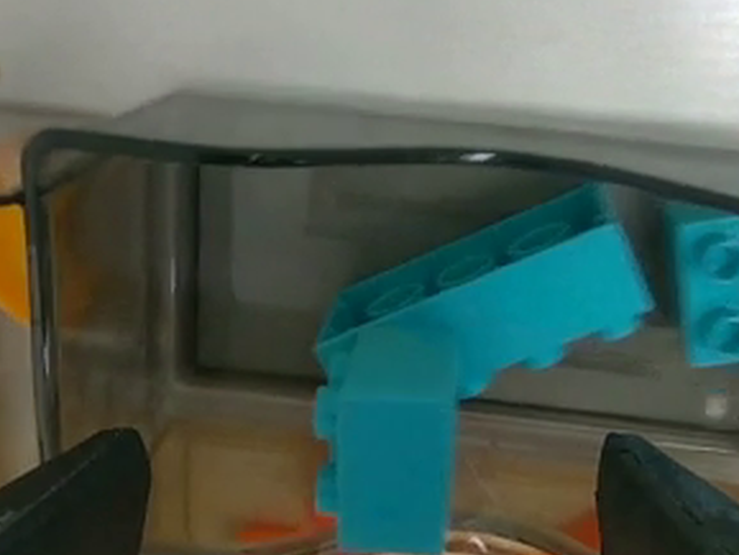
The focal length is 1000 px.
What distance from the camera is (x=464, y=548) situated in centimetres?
19.9

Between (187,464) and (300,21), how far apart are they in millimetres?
110

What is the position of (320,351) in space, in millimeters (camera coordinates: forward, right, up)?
(201, -10, -15)

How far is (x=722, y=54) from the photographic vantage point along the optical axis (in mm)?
205

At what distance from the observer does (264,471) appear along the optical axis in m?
0.246

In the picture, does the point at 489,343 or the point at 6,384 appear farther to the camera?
the point at 6,384

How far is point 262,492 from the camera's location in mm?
249

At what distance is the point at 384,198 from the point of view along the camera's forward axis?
8.73 inches

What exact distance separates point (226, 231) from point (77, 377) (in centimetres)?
5.5

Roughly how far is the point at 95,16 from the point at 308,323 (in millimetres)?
81

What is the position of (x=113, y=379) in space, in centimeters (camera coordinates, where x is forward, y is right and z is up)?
(21.2, -5.4, -2.2)

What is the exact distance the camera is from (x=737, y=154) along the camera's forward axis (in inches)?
7.96

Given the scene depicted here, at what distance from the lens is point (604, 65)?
0.209m

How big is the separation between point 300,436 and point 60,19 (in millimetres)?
108

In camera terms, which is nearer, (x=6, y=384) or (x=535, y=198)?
(x=535, y=198)

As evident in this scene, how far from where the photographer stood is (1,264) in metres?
0.229

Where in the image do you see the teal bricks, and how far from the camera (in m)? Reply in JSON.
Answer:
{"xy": [476, 315], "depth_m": 0.192}

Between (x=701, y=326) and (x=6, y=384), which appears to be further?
(x=6, y=384)
